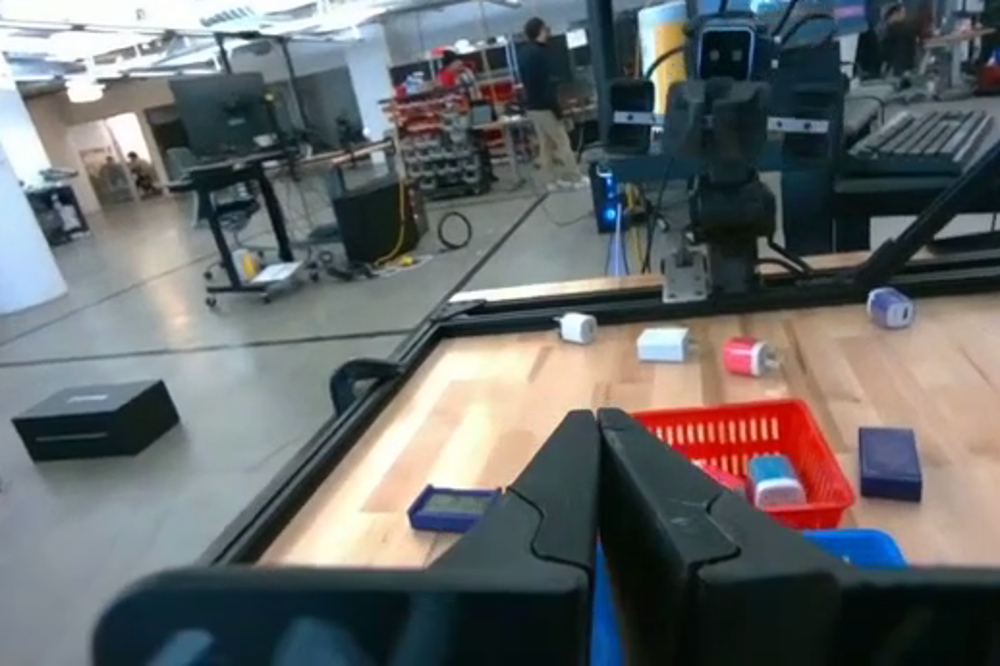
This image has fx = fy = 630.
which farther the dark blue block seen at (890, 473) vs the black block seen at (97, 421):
The black block.
